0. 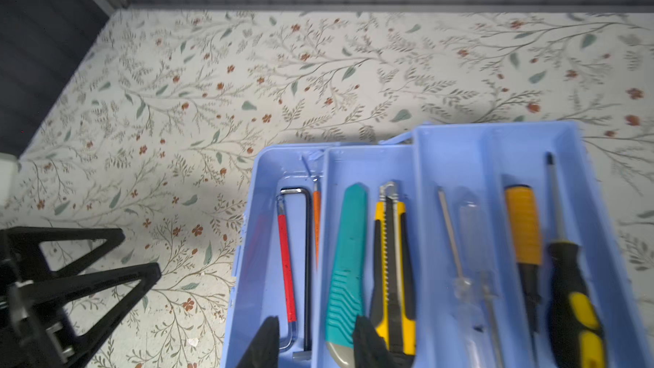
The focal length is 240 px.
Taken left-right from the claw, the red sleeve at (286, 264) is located 4 cm left.
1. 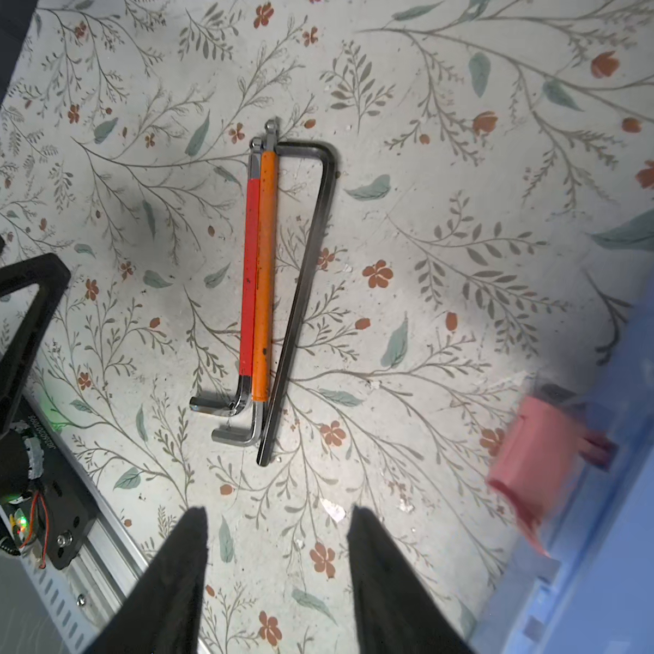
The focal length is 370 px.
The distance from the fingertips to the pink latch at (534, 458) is 14 cm.
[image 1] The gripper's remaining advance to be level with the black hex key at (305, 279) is 17 cm.
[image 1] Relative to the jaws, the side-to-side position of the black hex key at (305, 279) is 2 cm right.
